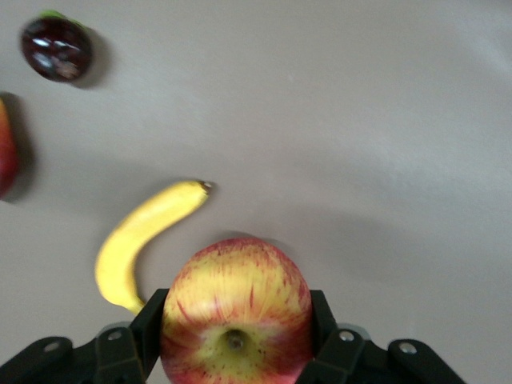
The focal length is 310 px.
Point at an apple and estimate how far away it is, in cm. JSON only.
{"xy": [237, 315], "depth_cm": 11.8}
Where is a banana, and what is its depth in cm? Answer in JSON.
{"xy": [180, 199], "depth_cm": 33.2}
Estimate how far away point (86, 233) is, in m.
0.373
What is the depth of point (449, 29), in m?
0.336
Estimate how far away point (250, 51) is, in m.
0.336
